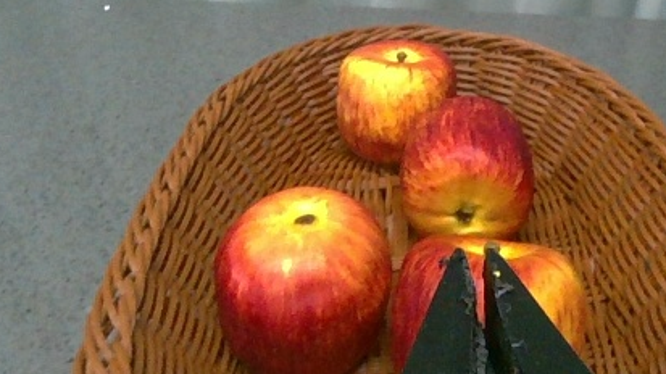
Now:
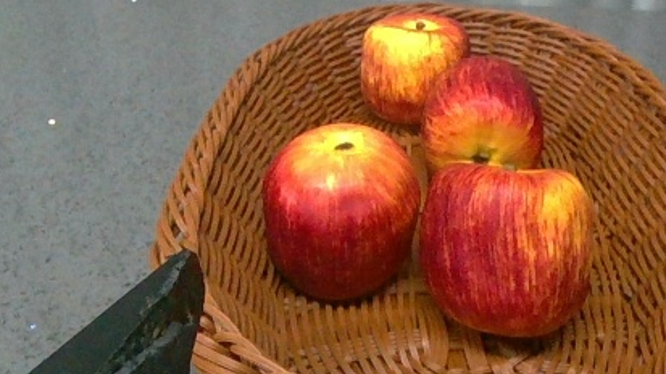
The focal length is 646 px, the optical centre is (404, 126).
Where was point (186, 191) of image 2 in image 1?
[125, 272]
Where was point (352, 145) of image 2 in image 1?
[314, 218]
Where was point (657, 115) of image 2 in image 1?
[659, 166]
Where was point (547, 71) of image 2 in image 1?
[541, 103]
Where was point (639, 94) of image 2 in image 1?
[640, 139]
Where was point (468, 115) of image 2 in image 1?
[449, 169]
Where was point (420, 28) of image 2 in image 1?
[401, 59]
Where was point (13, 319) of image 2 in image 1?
out of view
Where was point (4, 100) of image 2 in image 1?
out of view
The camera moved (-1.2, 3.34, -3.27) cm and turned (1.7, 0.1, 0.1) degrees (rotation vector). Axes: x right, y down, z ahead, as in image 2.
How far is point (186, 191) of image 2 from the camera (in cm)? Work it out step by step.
Same point in image 1: (125, 272)
Lens distortion: small
Without the rotation = (125, 272) rotated by (-1.7, -0.1, -0.1) degrees = (122, 293)
Shift in y = 293 - 191 = 102 px
Pixels from centre = 293 - 126 = 167 px
Depth = (focal length × move down - pixels from centre × move ahead) / shift = (646 × 3.34 - 167 × (-3.27)) / 102 = (2157.64 - (-546.09)) / 102 = 2703.73 / 102 = 26.5 cm
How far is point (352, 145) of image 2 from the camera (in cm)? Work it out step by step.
Same point in image 1: (314, 218)
Lens distortion: small
Without the rotation = (314, 218) rotated by (-1.7, -0.1, -0.1) degrees = (313, 238)
Shift in y = 238 - 145 = 93 px
Pixels from centre = 238 - 126 = 112 px
Depth = (focal length × move down - pixels from centre × move ahead) / shift = (646 × 3.34 - 112 × (-3.27)) / 93 = (2157.64 - (-366.24)) / 93 = 2523.88 / 93 = 27.1 cm
